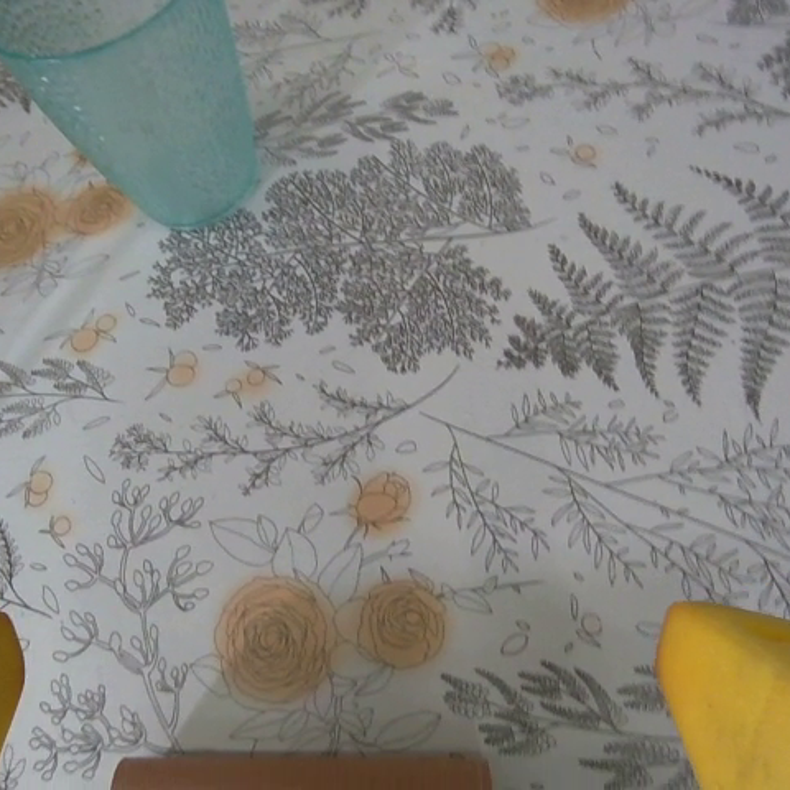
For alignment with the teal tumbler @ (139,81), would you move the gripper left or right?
left

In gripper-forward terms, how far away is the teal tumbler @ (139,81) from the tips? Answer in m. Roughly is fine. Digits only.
0.15

